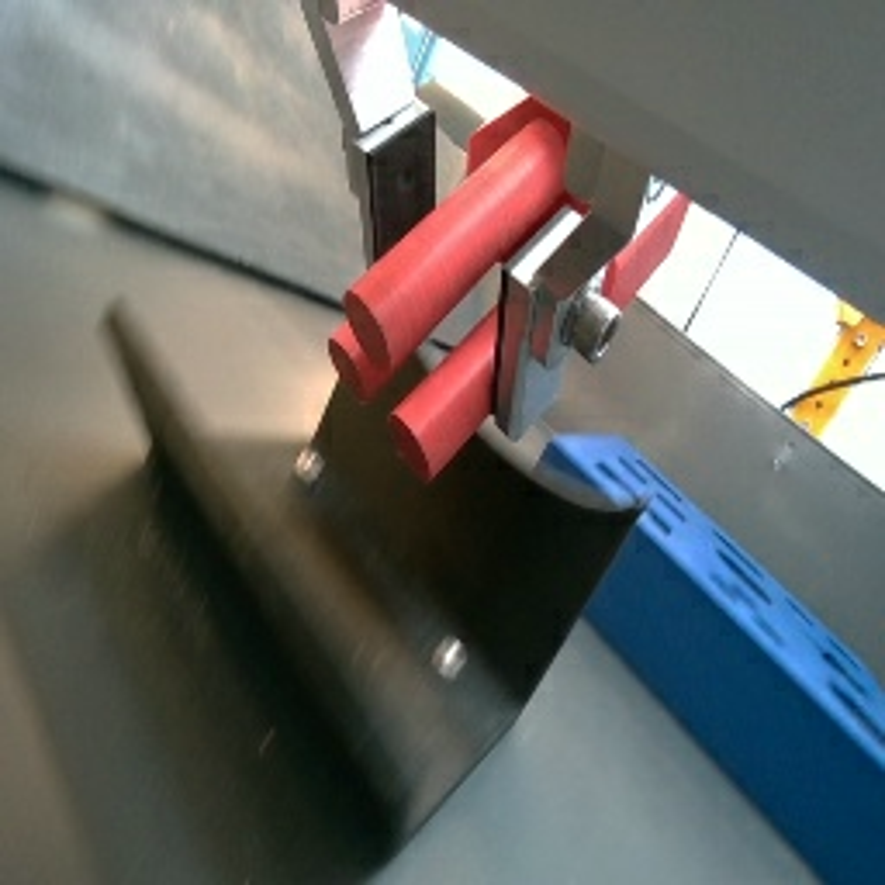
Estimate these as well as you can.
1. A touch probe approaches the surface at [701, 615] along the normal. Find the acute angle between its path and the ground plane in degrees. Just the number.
2
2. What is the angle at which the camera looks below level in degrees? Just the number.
16
